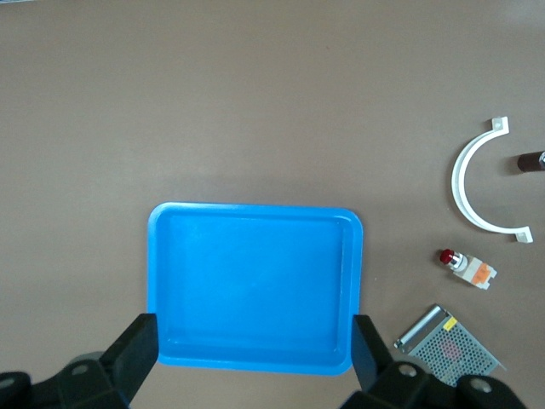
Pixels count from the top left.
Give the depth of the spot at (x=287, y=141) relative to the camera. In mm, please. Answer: 531 millimeters.
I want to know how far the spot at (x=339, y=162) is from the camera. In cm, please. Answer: 53 centimeters.
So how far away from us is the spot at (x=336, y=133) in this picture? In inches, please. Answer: 21 inches.
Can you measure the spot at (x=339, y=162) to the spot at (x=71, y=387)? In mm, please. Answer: 480 millimeters.
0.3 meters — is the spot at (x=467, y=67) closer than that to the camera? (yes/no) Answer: No.
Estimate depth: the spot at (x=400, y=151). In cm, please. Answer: 53 centimeters.
